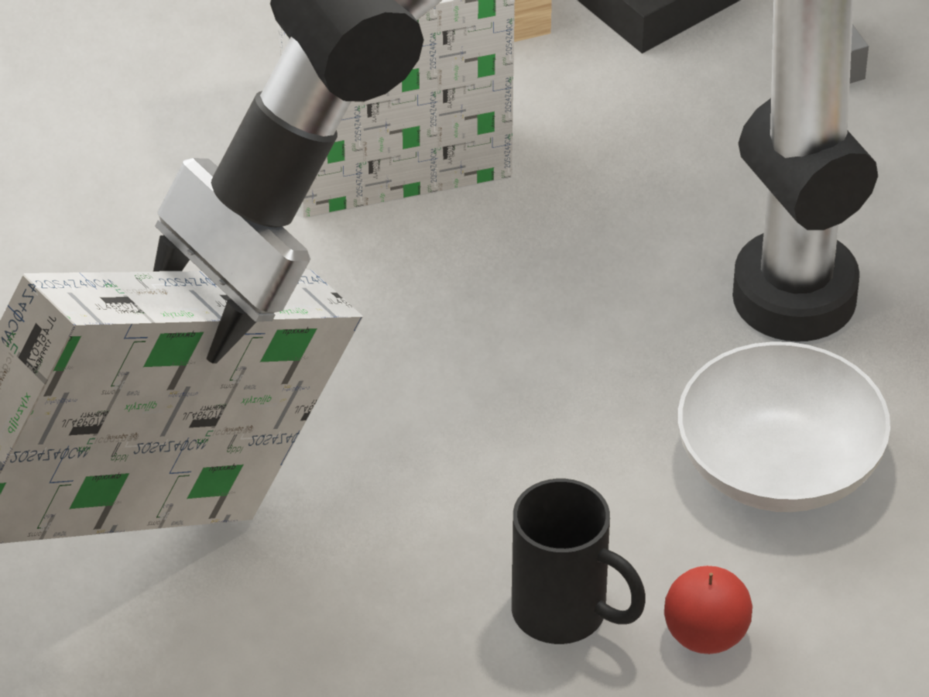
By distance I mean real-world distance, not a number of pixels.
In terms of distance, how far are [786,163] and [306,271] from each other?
0.357 meters

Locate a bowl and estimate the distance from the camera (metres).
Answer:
[783,426], 2.683 metres

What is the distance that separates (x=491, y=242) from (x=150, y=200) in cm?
26.8

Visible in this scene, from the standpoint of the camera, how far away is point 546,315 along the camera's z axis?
2765mm

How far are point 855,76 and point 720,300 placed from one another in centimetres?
27.0

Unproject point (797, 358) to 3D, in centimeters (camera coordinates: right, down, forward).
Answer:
(24.3, 0.8, 268.5)

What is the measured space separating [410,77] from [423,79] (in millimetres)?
11

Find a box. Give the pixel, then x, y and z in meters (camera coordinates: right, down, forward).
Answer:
(151, 400), at (-0.207, 0.034, 2.429)

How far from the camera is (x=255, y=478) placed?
258.1 cm

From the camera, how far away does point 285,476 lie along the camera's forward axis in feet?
8.707

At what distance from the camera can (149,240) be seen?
9.246 ft

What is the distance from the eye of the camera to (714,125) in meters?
2.907

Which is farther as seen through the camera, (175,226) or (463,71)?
(463,71)

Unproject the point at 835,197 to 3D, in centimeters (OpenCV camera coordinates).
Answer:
(26.7, -10.9, 264.9)

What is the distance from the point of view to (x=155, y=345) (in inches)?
94.23

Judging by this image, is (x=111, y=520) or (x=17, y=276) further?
(x=17, y=276)

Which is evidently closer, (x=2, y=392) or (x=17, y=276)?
(x=2, y=392)

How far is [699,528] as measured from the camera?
2.621 meters

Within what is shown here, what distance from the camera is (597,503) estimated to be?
2516 millimetres
